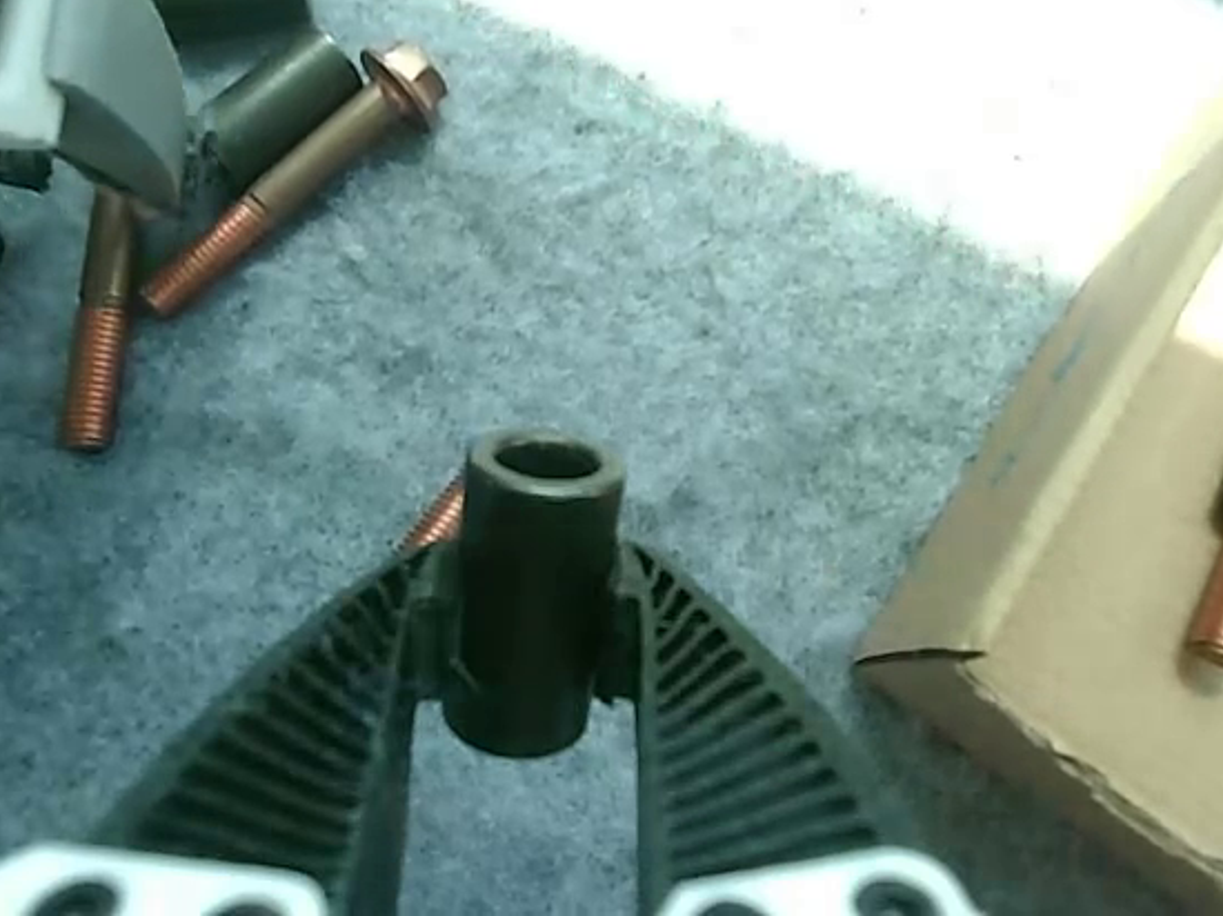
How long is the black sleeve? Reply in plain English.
The true length of the black sleeve, not its pixel size, is 39mm.
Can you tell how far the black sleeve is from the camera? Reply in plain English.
The estimated depth of the black sleeve from the camera is 114mm.
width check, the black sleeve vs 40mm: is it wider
no
